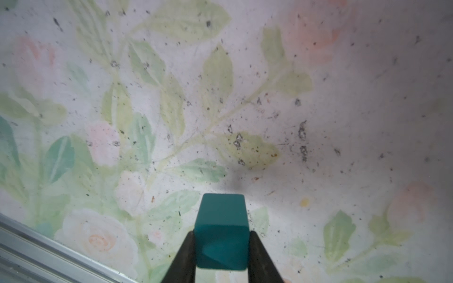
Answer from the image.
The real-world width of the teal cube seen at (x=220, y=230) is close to 3 centimetres.
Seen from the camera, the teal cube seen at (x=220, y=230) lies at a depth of 8 centimetres.
